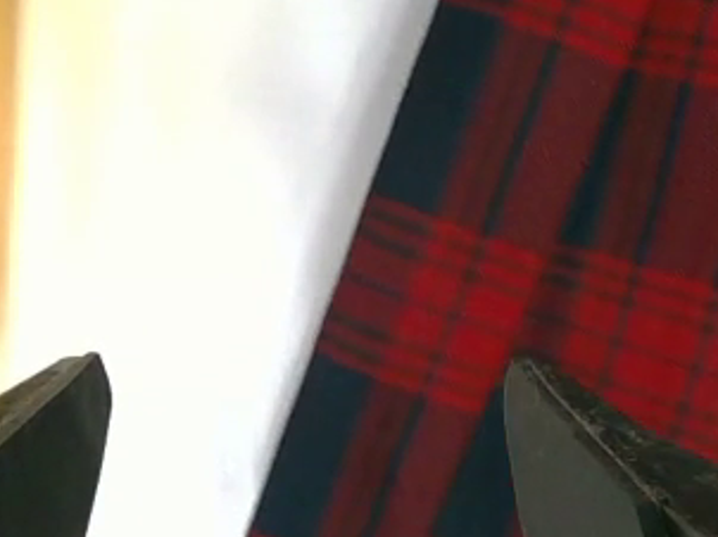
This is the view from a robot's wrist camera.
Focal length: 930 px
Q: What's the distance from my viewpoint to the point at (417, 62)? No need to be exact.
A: 213 mm.
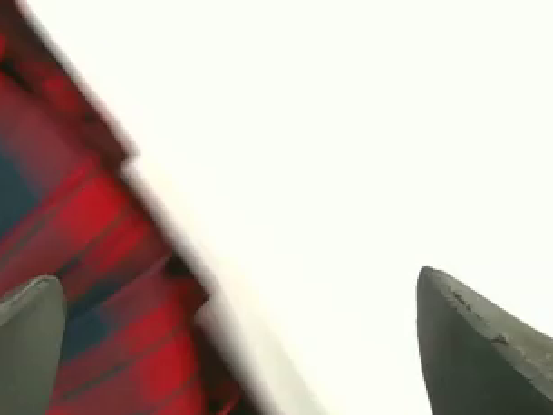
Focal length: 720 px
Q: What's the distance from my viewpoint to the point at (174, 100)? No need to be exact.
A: 292 mm.
